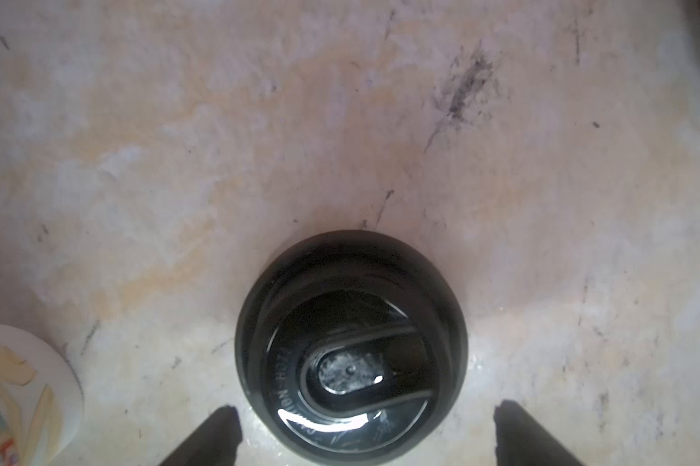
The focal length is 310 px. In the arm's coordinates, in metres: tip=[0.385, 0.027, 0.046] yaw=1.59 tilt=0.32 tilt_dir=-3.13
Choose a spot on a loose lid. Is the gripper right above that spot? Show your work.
Loose lid: at (352, 348)
Where the gripper would land: (365, 406)
Gap right in the image ≈ -0.005 m
Gap up in the image ≈ 0.019 m
Image right, in the arm's axes = (cos(yaw), sin(yaw)) = (cos(1.59), sin(1.59)) = (-0.019, 1.000)
Image up, in the arm's axes = (-sin(yaw), cos(yaw)) = (-1.000, -0.019)
Move = gap right × image right + gap up × image up = -0.005 × (-0.019, 1.000) + 0.019 × (-1.000, -0.019) = (-0.019, -0.005) m
Target = tip + move = (0.385, 0.027) + (-0.019, -0.005) = (0.366, 0.022) m
Length of the move = √((-0.019)² + (-0.005)²) = 0.01965 m
Lined up (within 0.02 m)? 0.01965 < 0.02, so yes
